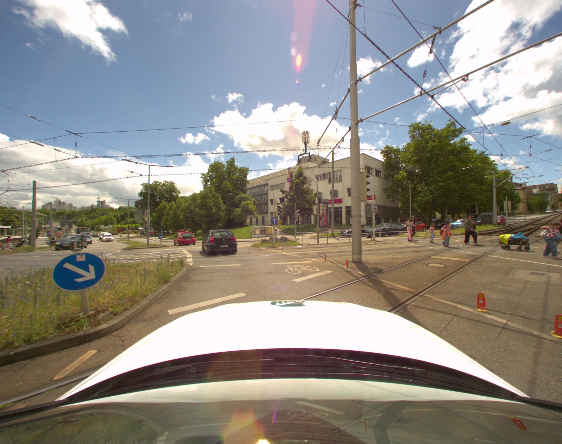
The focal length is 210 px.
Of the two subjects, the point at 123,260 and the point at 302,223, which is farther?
the point at 302,223

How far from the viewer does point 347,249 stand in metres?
12.3

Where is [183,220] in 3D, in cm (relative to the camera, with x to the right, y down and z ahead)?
(-2039, 2, 4235)

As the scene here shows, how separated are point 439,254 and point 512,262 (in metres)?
2.28

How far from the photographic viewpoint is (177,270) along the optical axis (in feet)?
24.1

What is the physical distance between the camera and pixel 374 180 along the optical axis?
37.8 metres

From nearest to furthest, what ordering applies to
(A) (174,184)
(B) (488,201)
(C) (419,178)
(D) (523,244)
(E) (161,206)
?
1. (D) (523,244)
2. (C) (419,178)
3. (B) (488,201)
4. (E) (161,206)
5. (A) (174,184)

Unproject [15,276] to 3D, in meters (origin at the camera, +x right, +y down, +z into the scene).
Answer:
(-6.95, 1.41, 5.42)

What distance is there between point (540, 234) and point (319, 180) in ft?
119

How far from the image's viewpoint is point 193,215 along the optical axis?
35746 millimetres

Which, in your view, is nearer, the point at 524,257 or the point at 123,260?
the point at 524,257

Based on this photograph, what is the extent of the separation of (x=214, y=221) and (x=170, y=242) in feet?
39.7

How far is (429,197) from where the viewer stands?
31.1 m

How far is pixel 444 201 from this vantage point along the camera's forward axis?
32.8 m

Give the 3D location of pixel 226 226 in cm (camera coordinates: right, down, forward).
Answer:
(-1509, 151, 5422)

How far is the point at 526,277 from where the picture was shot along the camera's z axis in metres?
5.38

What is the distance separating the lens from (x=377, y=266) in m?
7.25

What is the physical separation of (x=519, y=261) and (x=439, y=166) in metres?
33.4

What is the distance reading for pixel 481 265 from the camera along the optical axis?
6.92 meters

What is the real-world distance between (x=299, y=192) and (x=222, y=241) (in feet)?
76.9

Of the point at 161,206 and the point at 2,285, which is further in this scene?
the point at 161,206

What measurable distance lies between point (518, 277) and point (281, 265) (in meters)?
6.70

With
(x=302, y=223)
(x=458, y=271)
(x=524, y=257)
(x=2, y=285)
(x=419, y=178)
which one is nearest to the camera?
(x=2, y=285)
